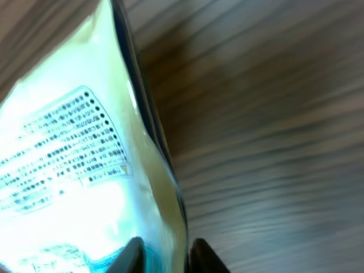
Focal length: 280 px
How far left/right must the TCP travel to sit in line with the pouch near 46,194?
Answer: 6.7cm to the left or so.
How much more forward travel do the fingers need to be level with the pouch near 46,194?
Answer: Looks like 6.0cm.
